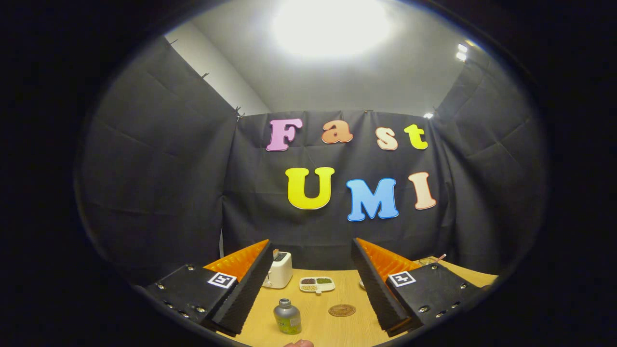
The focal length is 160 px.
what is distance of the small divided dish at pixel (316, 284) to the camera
56.0 centimetres or so.
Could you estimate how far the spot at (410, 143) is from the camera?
103.1 centimetres or so.
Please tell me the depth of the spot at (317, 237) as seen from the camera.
Estimated at 84.9 centimetres.
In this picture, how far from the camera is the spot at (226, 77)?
Around 140.2 centimetres.
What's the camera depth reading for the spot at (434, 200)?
Roughly 84.5 centimetres.
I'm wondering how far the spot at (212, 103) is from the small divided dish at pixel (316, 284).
143.2 centimetres or so.
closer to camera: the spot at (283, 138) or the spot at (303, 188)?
Pretty sure it's the spot at (303, 188).
